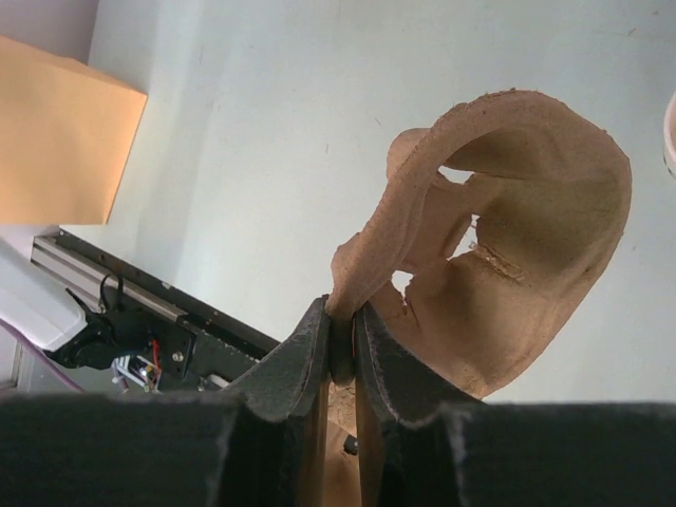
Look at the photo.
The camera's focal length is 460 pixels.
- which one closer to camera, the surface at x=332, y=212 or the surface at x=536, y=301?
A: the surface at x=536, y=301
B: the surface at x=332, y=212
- A
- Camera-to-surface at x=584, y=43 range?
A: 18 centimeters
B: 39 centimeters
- B
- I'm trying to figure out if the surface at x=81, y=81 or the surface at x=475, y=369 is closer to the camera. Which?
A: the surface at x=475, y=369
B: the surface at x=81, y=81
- A
